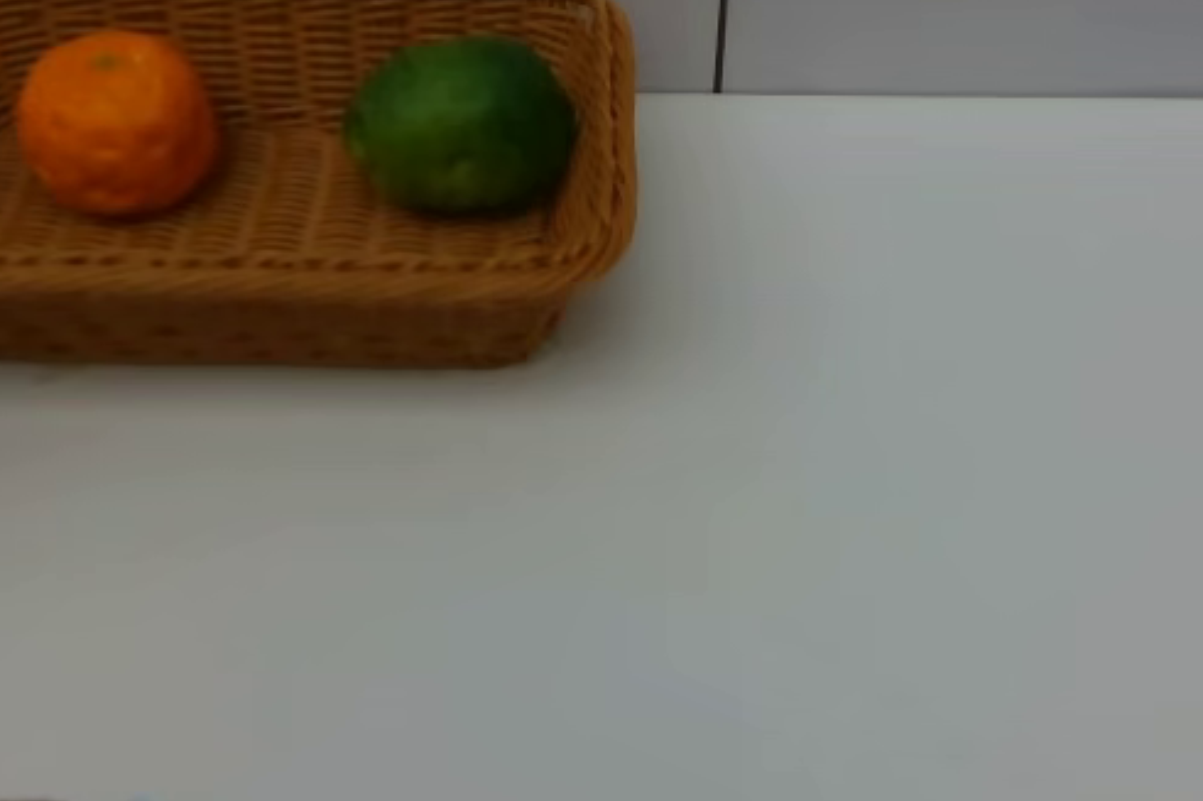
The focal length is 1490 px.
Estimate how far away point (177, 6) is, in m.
0.619
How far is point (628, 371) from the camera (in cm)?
54.6
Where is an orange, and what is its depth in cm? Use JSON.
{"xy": [118, 133], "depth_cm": 55.6}
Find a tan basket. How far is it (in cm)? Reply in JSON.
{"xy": [287, 268], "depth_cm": 48.7}
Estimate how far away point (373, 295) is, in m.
0.482
